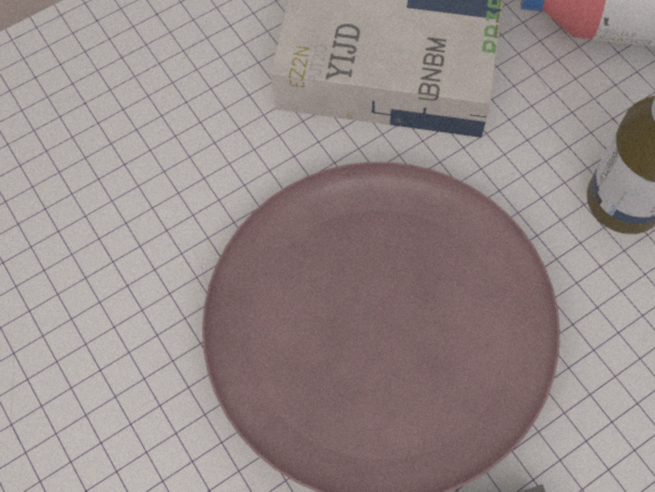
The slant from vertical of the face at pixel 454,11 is 90°.
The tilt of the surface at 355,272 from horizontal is 0°.
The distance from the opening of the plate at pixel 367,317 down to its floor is 1.6 centimetres.
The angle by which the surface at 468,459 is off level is 27°.
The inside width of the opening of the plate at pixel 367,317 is 19.8 centimetres.
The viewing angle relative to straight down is 23°.
